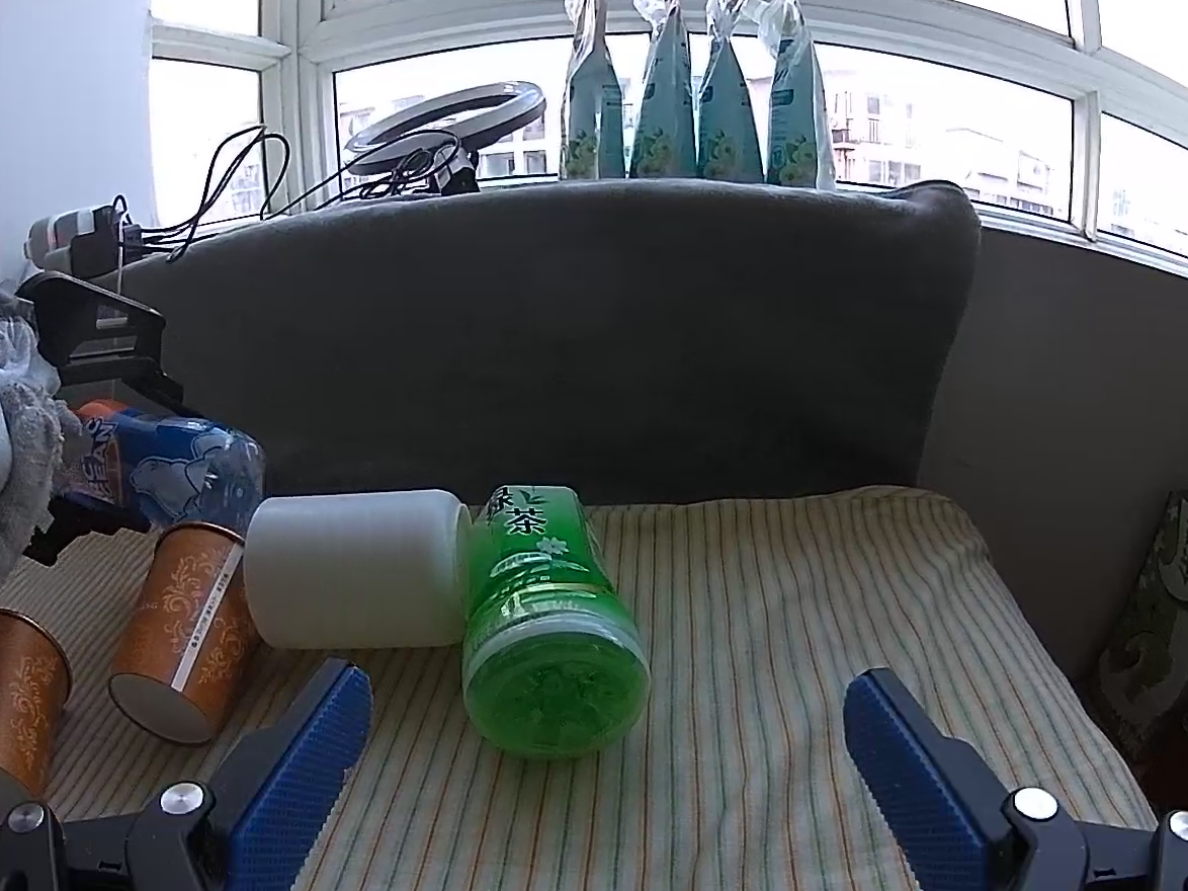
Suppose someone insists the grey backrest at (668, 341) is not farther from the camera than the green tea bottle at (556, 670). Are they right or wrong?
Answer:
wrong
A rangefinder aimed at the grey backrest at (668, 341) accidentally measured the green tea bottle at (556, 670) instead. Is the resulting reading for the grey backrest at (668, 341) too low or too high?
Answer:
too low
